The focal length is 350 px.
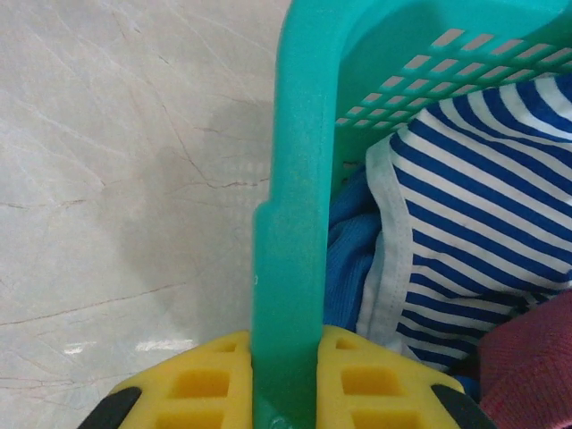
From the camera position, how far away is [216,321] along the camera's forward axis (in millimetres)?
180

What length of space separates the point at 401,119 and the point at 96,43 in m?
0.144

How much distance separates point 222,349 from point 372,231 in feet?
0.366

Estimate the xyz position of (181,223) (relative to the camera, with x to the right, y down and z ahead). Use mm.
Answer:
(-48, 4, 169)

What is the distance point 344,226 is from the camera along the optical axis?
17.1 centimetres

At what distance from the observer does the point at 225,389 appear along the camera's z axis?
72 mm

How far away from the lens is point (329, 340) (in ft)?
0.263

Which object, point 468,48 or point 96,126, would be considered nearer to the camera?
point 468,48

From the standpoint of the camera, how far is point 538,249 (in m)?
0.157

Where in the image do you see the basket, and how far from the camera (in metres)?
(295, 134), 0.076 metres

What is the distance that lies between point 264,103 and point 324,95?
0.338ft

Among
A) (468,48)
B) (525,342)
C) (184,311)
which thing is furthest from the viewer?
(184,311)

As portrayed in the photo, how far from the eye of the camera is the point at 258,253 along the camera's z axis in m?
0.077

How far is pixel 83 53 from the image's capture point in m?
0.149

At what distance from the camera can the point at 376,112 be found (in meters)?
0.165

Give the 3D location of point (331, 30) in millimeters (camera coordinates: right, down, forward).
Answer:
(11, -41, 76)

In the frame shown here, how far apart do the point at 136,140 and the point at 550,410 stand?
19.7cm

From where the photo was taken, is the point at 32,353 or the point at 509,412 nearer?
the point at 509,412
